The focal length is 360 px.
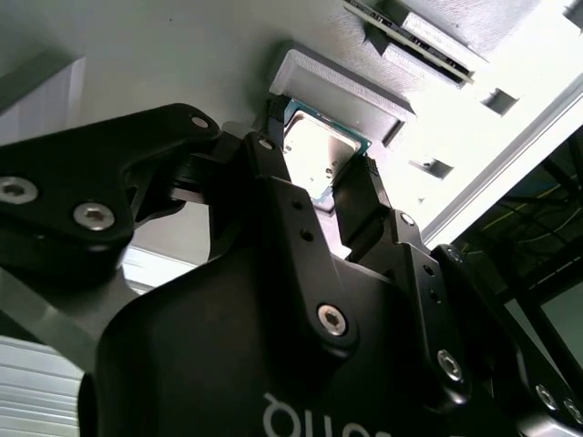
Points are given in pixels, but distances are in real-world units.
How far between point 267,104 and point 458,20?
0.076m

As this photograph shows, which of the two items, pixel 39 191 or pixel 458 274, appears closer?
pixel 39 191

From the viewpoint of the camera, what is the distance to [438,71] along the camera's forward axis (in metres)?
0.120

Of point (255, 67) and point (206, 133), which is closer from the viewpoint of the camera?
point (206, 133)

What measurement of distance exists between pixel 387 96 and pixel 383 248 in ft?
0.205

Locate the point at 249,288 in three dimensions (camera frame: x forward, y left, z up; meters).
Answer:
(0.074, 0.008, -0.015)

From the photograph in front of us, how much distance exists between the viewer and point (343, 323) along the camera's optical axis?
0.226 feet

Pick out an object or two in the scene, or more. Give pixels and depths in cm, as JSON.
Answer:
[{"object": "cpu", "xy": [314, 150], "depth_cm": 15.2}]

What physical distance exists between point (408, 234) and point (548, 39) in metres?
0.102

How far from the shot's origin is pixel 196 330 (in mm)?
62

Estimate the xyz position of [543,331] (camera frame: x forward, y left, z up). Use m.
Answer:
(1.027, -0.731, -0.331)

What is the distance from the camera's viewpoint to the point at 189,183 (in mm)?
107

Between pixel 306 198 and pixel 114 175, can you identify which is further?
pixel 306 198

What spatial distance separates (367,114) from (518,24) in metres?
0.062

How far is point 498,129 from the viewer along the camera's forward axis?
168 millimetres

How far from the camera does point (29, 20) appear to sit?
0.128m

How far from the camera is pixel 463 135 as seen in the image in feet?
0.557

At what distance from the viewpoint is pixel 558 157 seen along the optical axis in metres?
1.077
